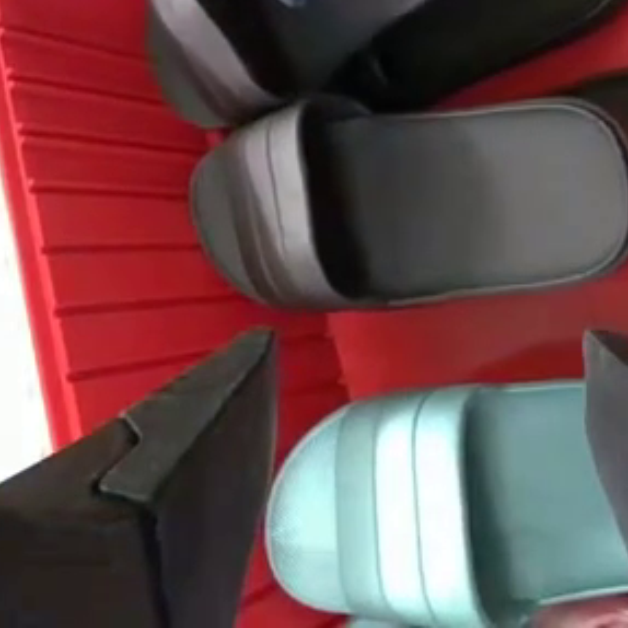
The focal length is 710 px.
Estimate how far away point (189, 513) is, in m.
0.065
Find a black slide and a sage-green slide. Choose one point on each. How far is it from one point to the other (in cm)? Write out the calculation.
Black slide: at (364, 211), depth ~ 33.5 cm
Sage-green slide: at (443, 521), depth ~ 28.9 cm
Difference across the image ~ 13.3 cm
Depth difference = 33.5 - 28.9 = 4.6 cm
Distance = sqrt(difference across the image**2 + depth difference**2) = sqrt(13.3**2 + 4.6**2) = 14.1 cm
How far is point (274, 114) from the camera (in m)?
0.338
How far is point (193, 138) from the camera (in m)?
0.445
